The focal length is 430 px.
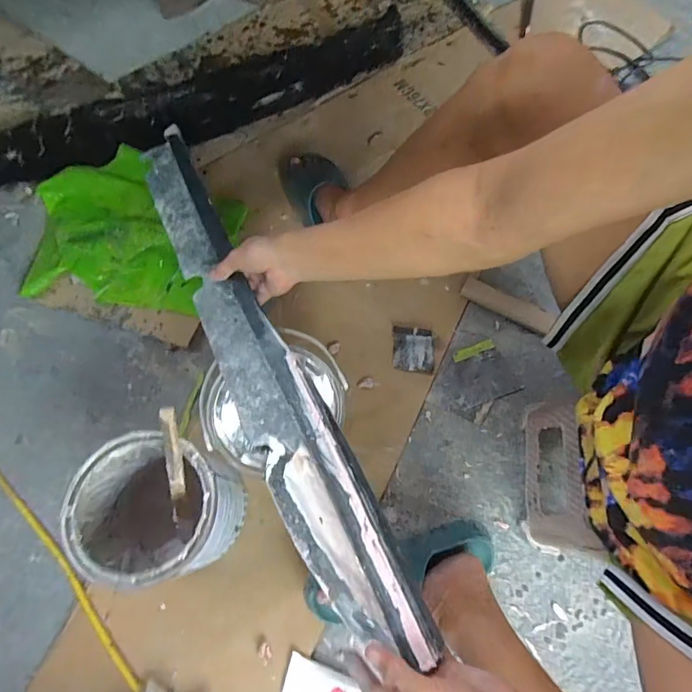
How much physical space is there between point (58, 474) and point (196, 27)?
41.28 inches

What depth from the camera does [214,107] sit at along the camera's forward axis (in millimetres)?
953

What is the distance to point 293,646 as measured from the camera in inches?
23.69

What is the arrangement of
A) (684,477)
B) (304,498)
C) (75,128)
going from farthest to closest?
(75,128)
(304,498)
(684,477)

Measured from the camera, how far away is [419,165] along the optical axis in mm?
553

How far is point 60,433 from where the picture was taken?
722mm

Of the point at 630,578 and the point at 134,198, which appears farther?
the point at 134,198

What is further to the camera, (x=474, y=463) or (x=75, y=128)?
(x=75, y=128)

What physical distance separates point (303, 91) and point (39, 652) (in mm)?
1091

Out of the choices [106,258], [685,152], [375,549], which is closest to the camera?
[685,152]

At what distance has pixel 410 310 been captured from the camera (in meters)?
0.769

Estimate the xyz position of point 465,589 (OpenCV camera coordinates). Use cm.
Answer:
(15.1, 30.9, 55.2)

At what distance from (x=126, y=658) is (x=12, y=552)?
23.2 centimetres

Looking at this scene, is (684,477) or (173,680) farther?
(173,680)

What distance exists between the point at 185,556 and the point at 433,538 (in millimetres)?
325

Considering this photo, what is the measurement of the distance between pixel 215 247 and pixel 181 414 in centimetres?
30.2

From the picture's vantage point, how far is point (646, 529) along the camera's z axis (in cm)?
36.1

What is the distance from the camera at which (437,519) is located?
66.9cm

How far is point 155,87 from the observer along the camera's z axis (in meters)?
0.969

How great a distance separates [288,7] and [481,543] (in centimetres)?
121.7

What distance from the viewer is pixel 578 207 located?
0.276 metres

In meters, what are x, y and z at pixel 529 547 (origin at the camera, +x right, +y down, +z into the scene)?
(0.278, 0.305, 0.659)

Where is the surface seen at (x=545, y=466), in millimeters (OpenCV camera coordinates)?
(322, 194, 701)
